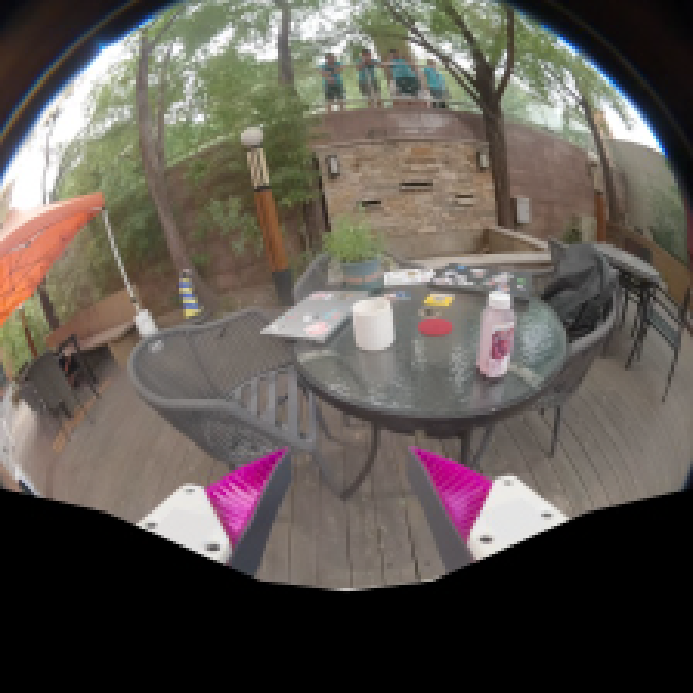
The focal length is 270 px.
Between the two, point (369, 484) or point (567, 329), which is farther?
point (369, 484)

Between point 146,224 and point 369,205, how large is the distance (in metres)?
3.15

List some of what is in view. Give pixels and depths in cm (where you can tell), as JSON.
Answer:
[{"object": "round glass-topped desk", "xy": [434, 363]}, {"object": "clear plastic bottle", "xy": [496, 335]}, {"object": "wooden bench", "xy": [94, 323]}, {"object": "orange umbrella", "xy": [38, 242]}, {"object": "white cylindrical cup", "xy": [375, 323], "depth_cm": 58.7}, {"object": "small orange-lidded container", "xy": [434, 326], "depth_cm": 65.0}]

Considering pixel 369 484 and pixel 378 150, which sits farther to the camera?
pixel 378 150

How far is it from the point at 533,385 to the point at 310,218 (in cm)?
350.3

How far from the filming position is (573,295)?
0.67 m

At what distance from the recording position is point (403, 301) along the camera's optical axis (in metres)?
0.81

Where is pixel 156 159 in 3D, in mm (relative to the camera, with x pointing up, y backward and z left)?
(2344, -2038, 2424)

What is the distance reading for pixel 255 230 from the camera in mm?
2562

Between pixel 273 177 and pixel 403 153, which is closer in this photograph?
pixel 273 177

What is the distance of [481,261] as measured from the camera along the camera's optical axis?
6.706 feet

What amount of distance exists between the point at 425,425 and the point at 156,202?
12.004 feet

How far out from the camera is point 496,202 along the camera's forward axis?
3.40 m

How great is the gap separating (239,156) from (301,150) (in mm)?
772

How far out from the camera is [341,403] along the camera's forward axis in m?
0.50

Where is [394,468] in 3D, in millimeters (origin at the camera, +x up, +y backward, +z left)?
(-582, -1167, -217)

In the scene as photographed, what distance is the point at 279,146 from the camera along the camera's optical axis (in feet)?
7.85

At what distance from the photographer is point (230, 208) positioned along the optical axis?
7.690 feet
